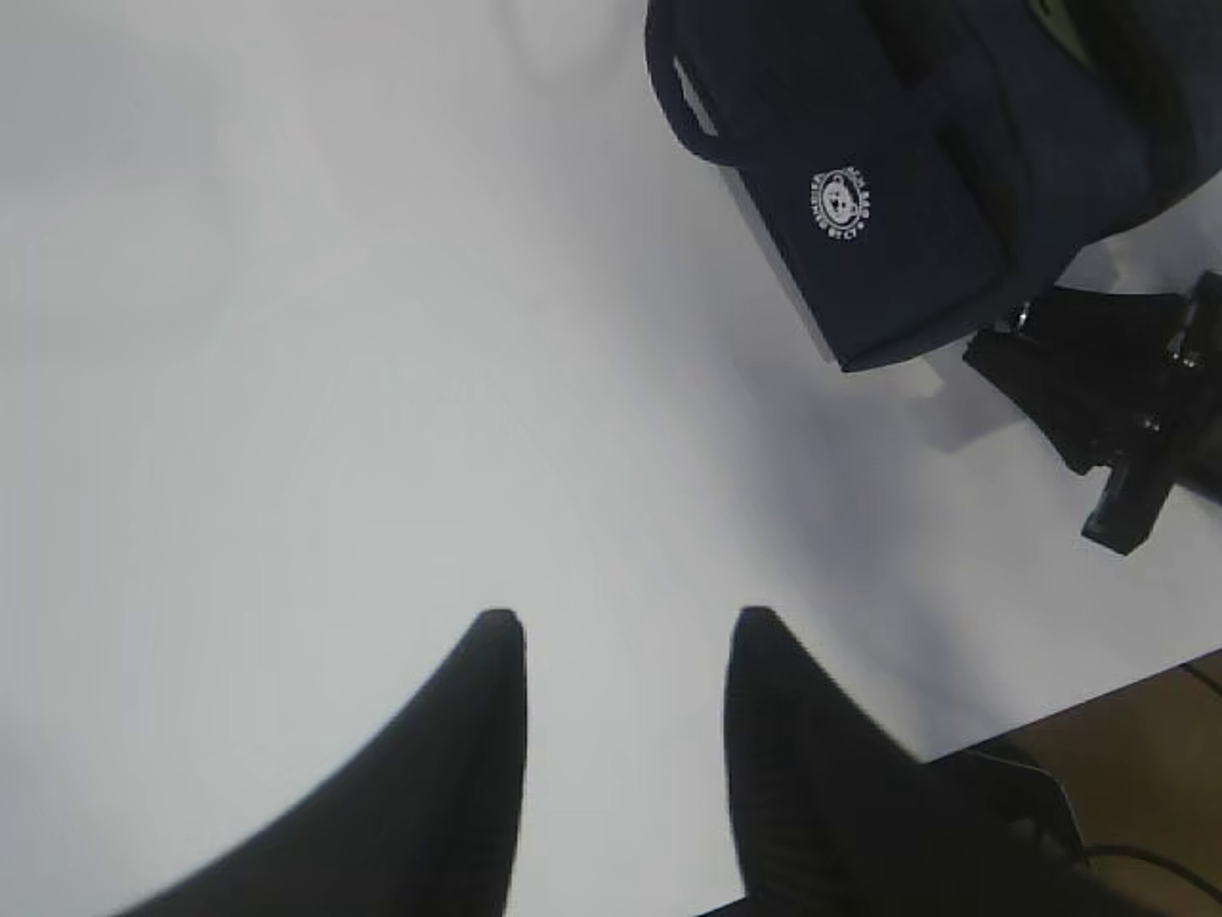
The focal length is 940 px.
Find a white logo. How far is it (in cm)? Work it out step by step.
Pixel: (837, 191)
Edges: (841, 170), (841, 239)
Size in the image = 239 - 170 = 69 px
Real size ≈ 3.1 cm
Depth = focal length * real size / size in the image = 940 * 3.1 / 69 = 42.2 cm
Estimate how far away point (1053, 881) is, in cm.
6.6
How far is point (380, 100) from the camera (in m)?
0.48
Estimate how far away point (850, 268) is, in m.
0.43
